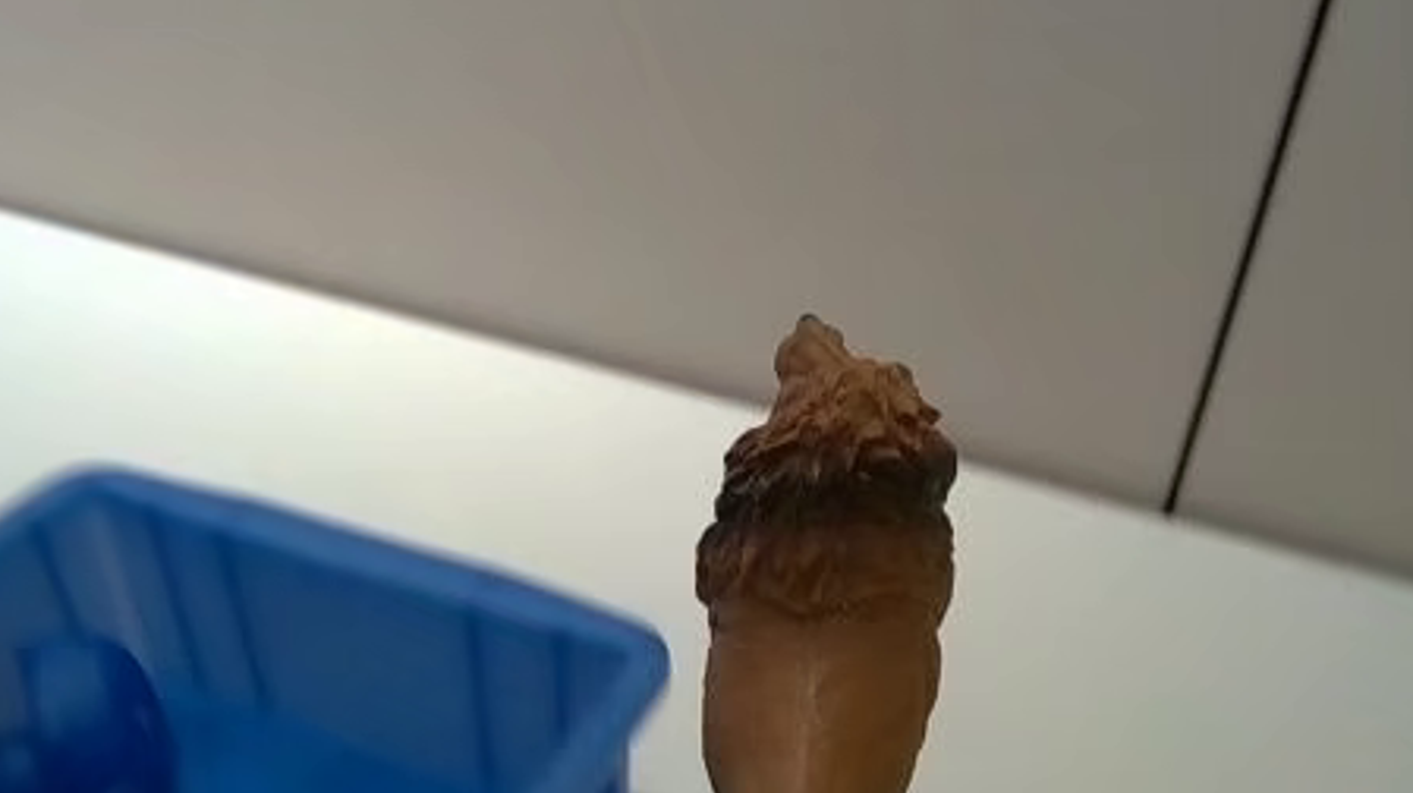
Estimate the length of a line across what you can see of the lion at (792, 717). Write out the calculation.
Real size ≈ 2.9 cm
Edge pixels: (703, 714), (926, 722)
Apparent size = √((926 − 703)² + (722 − 714)²) = 223 px
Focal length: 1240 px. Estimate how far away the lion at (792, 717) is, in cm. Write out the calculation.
Distance = focal length × real size / apparent size = 1240 × 2.9 / 223 = 16.1 cm
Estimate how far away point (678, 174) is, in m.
0.485
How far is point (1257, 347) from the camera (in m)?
0.431
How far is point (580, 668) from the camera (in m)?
0.296
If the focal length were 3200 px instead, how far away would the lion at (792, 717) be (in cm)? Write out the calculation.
Distance = focal length × real size / apparent size = 3200 × 2.9 / 223 = 41.6 cm
